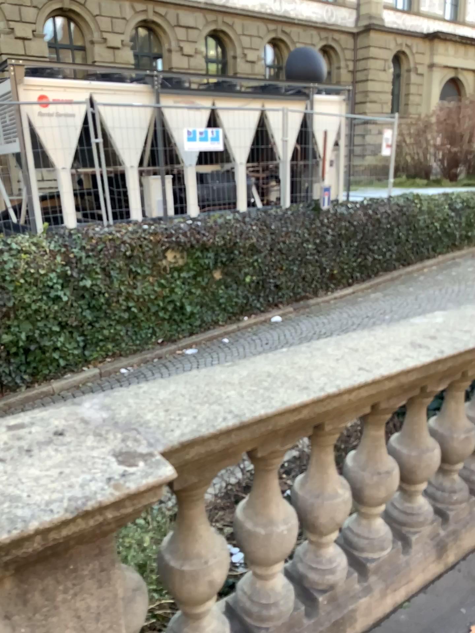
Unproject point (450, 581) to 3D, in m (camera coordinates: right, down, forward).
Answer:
(0.88, 1.12, 2.15)

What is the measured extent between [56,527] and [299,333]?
3.64 feet

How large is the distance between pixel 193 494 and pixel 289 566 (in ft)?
1.88

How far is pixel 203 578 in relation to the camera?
54.5 inches

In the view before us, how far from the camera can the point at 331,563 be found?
5.85ft

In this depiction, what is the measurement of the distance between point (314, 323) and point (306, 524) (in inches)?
27.2

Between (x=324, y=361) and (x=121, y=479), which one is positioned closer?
(x=121, y=479)

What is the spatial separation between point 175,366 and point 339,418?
1.68ft

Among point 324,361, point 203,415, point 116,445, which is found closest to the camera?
point 116,445

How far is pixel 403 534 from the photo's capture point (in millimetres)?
2062

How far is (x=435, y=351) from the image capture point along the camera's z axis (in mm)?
1668

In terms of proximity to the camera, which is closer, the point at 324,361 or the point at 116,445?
the point at 116,445

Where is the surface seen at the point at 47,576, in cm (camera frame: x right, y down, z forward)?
(-36, 51, 100)

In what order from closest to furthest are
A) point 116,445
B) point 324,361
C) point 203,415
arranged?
point 116,445 < point 203,415 < point 324,361

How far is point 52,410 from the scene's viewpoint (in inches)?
46.8

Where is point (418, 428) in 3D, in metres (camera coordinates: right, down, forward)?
(0.71, 0.46, 2.03)

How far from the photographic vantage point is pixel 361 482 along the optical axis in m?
1.86

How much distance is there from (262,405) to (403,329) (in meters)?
0.81

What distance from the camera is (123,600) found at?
44.1 inches

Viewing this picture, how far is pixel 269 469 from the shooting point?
5.01ft

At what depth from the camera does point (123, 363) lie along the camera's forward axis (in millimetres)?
1529

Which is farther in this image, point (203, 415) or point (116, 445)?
point (203, 415)

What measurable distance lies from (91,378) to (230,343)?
50 cm
